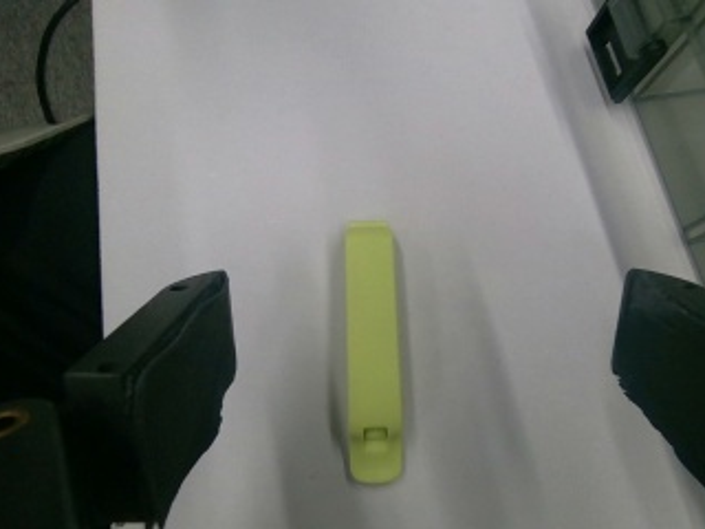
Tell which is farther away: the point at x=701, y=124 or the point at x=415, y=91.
Looks like the point at x=415, y=91.

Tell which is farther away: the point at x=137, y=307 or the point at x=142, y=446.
Looks like the point at x=137, y=307.

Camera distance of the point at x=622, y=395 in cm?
12.4 cm from the camera.

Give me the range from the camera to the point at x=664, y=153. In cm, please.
The point at x=664, y=153 sits about 13.7 cm away.

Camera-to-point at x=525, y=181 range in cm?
Estimated at 14.2 cm.

